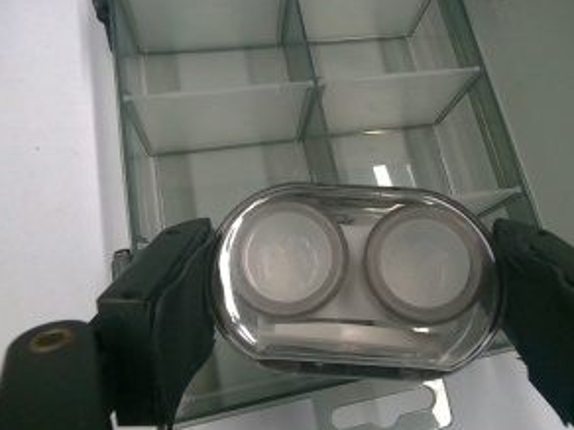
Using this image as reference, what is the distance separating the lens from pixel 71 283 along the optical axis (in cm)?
16.1

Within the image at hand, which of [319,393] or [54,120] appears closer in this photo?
[319,393]

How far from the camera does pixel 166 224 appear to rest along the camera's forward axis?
0.555ft

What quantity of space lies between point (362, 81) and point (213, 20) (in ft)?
0.23

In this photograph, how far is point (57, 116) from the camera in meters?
0.18

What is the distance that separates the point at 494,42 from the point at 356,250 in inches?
6.75

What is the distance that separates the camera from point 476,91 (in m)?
0.16

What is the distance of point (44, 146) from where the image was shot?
0.17 metres

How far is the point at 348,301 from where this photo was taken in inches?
2.99

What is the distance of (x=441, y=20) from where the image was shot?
19.5 cm

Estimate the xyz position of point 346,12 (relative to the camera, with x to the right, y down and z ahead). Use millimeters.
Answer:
(26, -87, 182)

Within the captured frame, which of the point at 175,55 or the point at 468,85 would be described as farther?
the point at 175,55

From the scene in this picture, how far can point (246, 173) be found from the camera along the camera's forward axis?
0.583 feet

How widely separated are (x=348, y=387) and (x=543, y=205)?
0.12m

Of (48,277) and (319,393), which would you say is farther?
(48,277)

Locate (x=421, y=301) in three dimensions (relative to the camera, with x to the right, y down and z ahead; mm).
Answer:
(24, 15, 74)

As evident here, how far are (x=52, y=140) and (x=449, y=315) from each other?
6.54 inches
